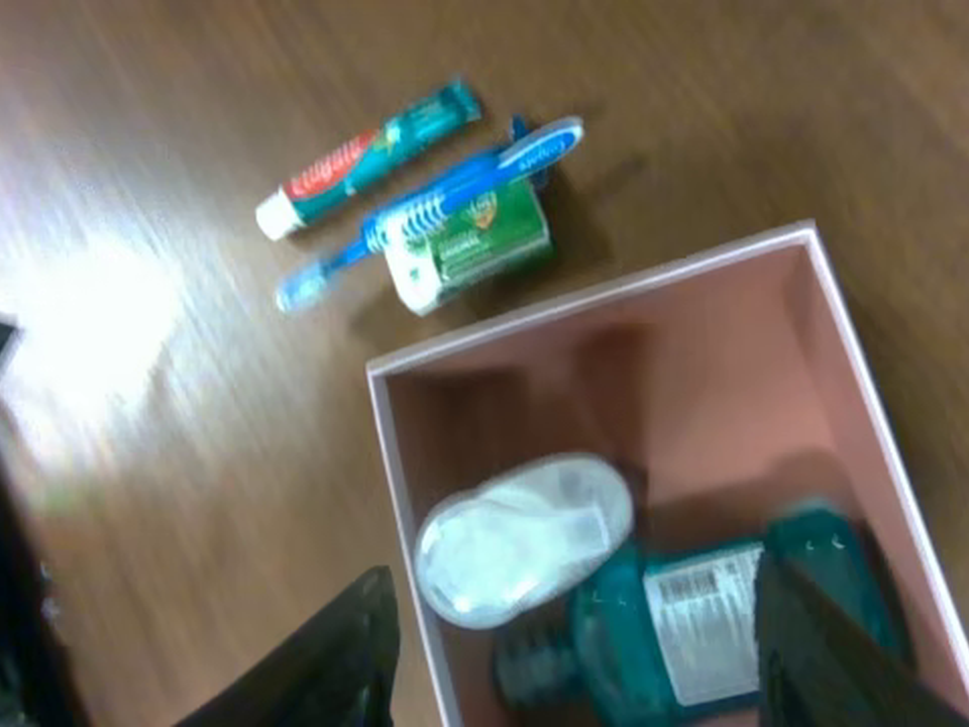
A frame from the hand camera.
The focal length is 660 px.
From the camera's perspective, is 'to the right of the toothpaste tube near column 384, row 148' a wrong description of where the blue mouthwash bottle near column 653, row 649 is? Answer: No
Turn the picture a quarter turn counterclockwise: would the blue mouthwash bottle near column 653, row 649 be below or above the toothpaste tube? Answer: Above
